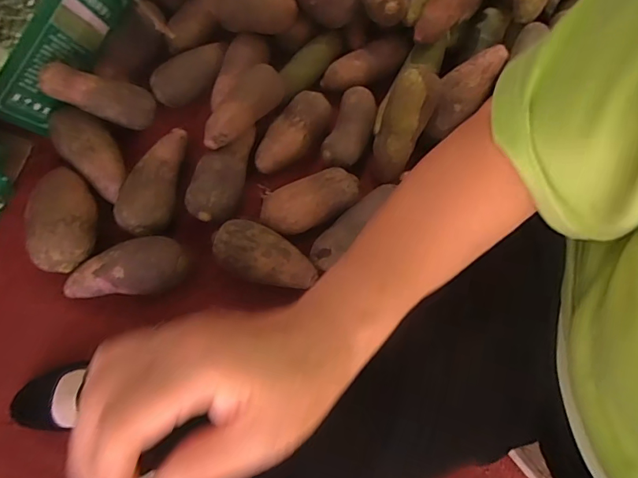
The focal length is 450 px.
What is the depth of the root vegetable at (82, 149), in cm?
67.7
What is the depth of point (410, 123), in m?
0.642
